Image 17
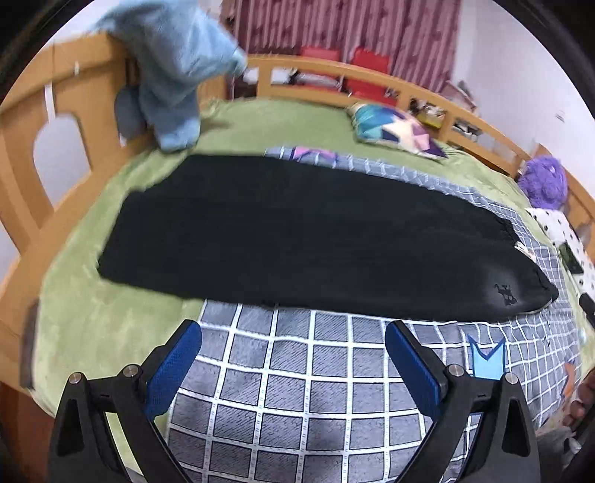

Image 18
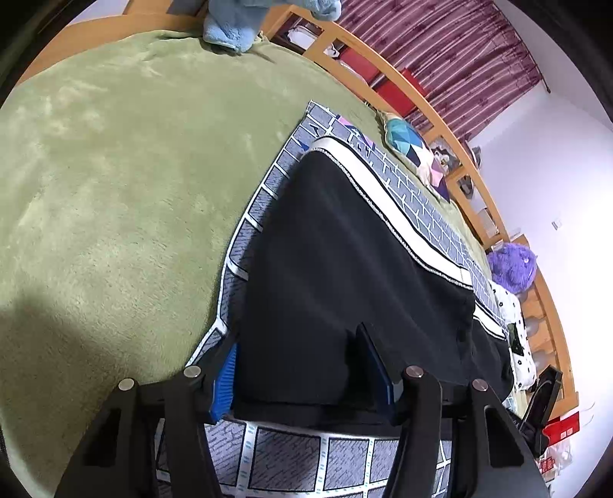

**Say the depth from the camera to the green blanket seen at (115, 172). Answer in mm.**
Its depth is about 101 mm.

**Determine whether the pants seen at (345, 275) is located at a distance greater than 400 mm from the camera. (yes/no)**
No.

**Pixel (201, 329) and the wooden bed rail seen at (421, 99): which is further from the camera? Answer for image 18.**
That would be the wooden bed rail seen at (421, 99).

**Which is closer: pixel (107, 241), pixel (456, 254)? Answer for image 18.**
Closer: pixel (107, 241)

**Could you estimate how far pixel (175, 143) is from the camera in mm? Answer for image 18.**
143 mm from the camera.

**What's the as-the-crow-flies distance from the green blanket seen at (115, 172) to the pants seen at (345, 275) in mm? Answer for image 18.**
It comes to 165 mm.

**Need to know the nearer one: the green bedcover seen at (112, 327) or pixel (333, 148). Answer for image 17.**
It looks like the green bedcover seen at (112, 327) is nearer.

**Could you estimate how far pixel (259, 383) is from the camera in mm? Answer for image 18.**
Looks like 91 mm.

